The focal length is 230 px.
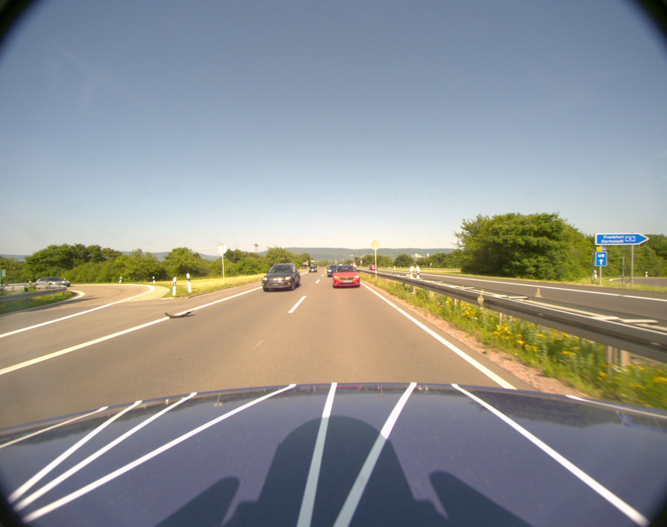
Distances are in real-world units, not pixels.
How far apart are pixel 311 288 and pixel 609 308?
46.0 feet

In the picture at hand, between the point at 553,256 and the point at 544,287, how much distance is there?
31.4ft

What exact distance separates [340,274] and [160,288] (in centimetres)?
1823

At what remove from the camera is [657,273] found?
4425 cm

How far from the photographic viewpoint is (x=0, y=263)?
166 feet

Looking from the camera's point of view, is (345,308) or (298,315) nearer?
(298,315)

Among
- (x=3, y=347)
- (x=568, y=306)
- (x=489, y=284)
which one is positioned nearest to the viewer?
(x=3, y=347)

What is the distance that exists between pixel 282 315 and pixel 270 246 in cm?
6496

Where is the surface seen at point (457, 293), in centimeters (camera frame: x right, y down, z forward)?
(367, 82, 700)

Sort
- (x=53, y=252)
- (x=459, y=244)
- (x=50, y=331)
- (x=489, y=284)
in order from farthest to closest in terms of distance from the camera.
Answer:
(x=53, y=252) → (x=459, y=244) → (x=489, y=284) → (x=50, y=331)

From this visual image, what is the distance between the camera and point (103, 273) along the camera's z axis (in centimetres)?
4544

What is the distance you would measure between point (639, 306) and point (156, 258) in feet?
201

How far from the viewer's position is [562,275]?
889 inches

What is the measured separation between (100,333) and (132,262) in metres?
51.8

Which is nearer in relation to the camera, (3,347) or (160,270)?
(3,347)

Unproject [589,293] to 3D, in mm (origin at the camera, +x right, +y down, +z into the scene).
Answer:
(13330, 1409, 12253)

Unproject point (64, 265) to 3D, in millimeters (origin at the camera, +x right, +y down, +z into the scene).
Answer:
(-64156, -255, 55618)

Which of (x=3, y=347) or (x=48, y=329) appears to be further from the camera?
(x=48, y=329)

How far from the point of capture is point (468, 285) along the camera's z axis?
57.9 ft

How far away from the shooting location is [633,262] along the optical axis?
45.9 meters

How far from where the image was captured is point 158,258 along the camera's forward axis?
47005mm

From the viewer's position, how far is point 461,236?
146 ft

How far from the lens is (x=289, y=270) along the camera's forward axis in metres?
15.6
